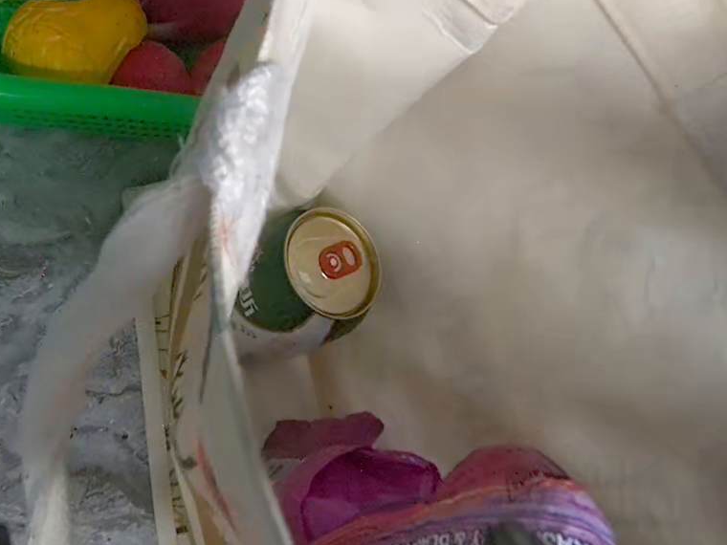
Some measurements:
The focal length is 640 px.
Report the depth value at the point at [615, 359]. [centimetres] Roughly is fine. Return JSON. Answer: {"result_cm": 25}
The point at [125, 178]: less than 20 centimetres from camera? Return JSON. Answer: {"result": false}
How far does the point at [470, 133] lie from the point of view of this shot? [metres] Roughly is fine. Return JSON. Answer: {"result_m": 0.28}
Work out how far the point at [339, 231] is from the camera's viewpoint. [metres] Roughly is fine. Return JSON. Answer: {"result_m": 0.33}
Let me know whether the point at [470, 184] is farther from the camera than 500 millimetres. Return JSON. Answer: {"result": false}
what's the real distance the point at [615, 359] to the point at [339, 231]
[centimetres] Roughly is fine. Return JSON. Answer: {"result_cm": 13}
